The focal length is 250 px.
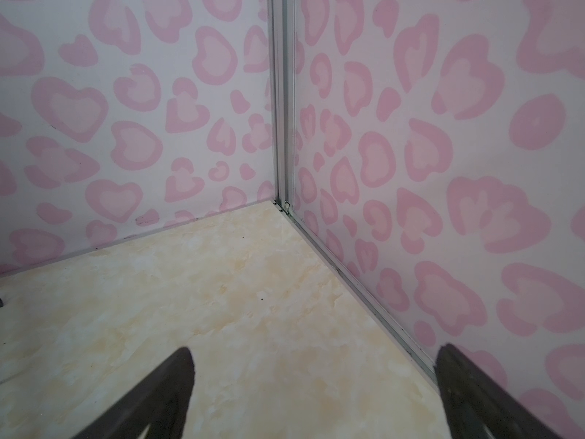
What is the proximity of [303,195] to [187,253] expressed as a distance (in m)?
0.25

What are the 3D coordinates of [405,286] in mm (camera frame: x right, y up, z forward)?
(161, -88, 333)

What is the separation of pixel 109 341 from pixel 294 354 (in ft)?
0.69

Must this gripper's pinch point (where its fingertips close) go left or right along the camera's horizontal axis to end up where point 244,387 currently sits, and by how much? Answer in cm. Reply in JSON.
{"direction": "left", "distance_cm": 5.6}

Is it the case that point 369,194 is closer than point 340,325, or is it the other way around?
point 340,325

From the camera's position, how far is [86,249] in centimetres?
43.7

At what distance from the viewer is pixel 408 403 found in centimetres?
23.9

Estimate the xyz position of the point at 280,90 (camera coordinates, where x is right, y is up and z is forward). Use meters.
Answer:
(-0.019, 0.216, 0.444)

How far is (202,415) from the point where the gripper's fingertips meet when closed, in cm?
21.0

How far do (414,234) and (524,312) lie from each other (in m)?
0.13

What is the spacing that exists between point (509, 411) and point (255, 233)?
1.343 feet

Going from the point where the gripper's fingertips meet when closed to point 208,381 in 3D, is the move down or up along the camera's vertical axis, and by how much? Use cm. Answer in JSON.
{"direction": "down", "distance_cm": 10.6}

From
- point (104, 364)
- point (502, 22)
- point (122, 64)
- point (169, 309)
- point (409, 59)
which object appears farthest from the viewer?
point (122, 64)

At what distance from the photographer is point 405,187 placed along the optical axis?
11.65 inches

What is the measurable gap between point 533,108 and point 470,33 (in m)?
0.08

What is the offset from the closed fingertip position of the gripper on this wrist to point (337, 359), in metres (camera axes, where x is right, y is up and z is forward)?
(0.045, -0.098, 0.181)

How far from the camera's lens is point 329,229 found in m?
0.47

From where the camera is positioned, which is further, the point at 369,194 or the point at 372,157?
the point at 369,194

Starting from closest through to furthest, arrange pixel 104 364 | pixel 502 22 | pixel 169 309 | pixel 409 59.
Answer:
pixel 502 22
pixel 409 59
pixel 104 364
pixel 169 309

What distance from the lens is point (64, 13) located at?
312 mm

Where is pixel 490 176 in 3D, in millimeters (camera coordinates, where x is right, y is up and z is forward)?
(184, 37, 212)

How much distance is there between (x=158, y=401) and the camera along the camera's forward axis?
80 millimetres

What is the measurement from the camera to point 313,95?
1.347 ft

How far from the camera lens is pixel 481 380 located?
0.216 feet

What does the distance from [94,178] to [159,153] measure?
96 millimetres

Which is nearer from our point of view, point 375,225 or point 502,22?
point 502,22

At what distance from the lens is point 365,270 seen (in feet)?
1.33
